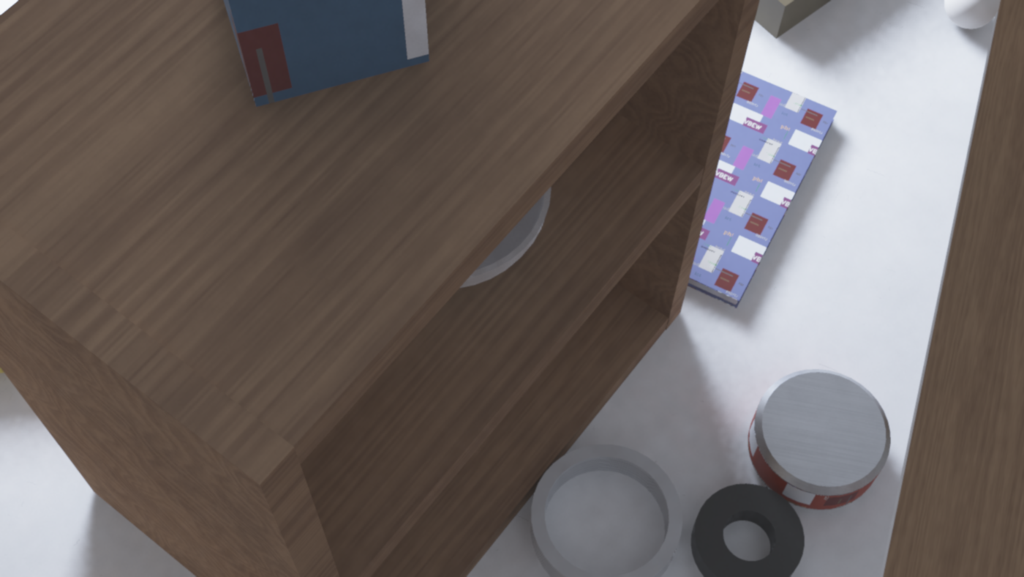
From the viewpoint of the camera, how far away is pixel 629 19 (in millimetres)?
567

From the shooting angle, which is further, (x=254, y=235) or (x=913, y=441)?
(x=913, y=441)

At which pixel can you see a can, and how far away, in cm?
(818, 438), 84.8 cm

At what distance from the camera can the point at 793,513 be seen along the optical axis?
841 millimetres

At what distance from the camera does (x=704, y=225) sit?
94.8cm

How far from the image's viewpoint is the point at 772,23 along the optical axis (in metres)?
1.034

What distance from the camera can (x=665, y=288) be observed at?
88.0 centimetres

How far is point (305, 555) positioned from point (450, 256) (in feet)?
0.461

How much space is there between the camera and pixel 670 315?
906 mm

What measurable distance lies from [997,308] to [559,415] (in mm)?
1102

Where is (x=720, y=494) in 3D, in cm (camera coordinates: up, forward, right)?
(-12.8, 84.7, 12.9)

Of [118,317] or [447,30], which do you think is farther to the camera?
[447,30]

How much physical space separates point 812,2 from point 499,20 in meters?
0.536

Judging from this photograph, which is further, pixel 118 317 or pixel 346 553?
pixel 346 553

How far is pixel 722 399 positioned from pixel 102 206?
0.489m

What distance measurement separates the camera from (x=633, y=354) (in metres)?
0.894

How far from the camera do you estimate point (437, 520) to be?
0.839m

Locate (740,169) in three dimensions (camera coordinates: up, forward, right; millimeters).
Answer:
(84, 971, 162)
